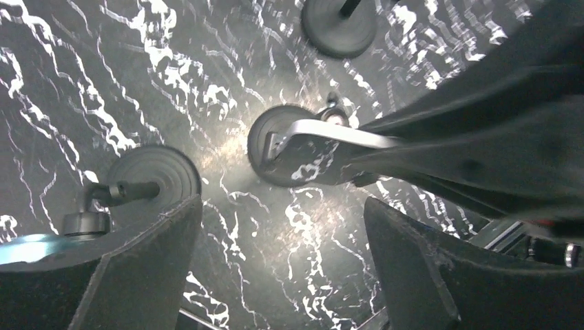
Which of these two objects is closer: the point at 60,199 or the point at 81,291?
the point at 81,291

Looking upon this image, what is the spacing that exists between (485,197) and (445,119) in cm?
4.0

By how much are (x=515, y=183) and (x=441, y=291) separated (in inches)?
1.61

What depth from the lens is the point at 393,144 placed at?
0.512 feet

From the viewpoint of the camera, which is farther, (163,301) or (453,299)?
(163,301)

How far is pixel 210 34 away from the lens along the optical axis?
0.397m

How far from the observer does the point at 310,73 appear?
0.423 m

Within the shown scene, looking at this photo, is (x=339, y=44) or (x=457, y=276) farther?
(x=339, y=44)

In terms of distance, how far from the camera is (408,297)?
9.7cm

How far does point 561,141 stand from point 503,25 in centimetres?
56.5

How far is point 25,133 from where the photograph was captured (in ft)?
1.150

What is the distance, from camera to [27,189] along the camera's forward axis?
1.144 feet

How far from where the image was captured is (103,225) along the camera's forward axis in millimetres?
179

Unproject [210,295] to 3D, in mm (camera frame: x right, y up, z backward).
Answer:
(-98, -165, -384)

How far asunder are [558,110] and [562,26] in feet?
0.077

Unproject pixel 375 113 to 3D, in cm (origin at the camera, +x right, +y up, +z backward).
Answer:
(13.2, 8.0, -44.0)

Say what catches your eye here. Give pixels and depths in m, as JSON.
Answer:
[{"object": "plate", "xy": [324, 135], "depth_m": 0.151}]

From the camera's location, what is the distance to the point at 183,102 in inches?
15.26
